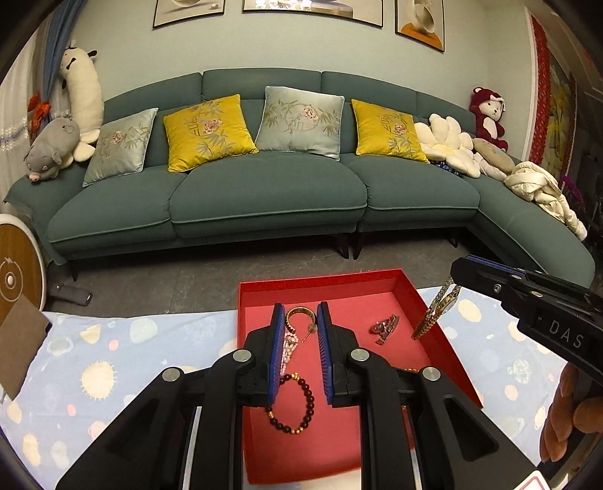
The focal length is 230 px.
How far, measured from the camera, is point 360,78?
112.6 cm

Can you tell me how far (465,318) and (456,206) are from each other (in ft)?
2.609

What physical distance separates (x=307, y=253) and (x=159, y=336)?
0.844 metres

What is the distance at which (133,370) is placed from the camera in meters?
0.215

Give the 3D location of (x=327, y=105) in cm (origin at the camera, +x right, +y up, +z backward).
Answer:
(12.3, 74.2, -100.2)

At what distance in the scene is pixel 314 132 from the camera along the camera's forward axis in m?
0.998

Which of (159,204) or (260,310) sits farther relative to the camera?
(159,204)

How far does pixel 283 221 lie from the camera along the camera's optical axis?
30.49 inches

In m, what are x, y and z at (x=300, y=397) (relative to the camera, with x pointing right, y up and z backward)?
(-0.003, -0.158, -0.222)

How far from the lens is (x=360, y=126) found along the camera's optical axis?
108.9 centimetres

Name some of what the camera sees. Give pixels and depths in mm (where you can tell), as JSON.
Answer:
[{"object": "dark hair clip", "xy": [384, 326], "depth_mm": 291}, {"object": "blue spotted cloth", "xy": [94, 377]}, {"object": "brown notebook", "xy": [19, 346]}, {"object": "dark bead bracelet", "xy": [297, 406]}, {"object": "watch", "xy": [437, 314]}, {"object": "gold hoop earring", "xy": [297, 314]}]

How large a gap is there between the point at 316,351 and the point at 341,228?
67.9 centimetres

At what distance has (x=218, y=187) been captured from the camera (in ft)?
2.422

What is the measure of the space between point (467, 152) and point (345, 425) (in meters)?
1.782

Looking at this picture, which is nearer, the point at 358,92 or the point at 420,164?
the point at 420,164

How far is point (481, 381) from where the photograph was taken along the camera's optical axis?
0.215 m

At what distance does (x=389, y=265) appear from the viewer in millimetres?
1020

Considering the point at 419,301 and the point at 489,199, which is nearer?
the point at 419,301
